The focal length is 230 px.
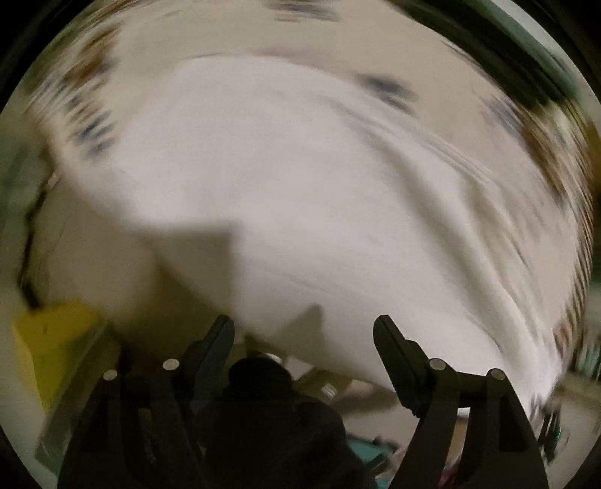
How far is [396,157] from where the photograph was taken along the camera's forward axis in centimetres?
16.8

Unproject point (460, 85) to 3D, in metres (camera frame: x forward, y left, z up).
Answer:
(0.185, -0.202, 0.219)

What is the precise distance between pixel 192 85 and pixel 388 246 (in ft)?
0.735

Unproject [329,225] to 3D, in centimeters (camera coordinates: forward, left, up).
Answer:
(16.2, -1.8, 2.1)

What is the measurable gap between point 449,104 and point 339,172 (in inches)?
6.96

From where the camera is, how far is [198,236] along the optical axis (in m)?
0.158

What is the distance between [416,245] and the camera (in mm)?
167

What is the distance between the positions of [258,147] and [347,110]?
8.0 cm

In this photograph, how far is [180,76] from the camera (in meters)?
0.153

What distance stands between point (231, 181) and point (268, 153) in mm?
34

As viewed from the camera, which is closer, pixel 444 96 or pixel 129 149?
pixel 129 149

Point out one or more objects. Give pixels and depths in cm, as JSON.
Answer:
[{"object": "white pants", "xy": [301, 181], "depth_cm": 16.1}]

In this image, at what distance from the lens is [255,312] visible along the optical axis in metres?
0.170

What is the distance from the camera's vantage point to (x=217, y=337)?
91 mm

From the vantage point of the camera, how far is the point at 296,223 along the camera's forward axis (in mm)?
160

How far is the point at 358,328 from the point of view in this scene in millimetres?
163
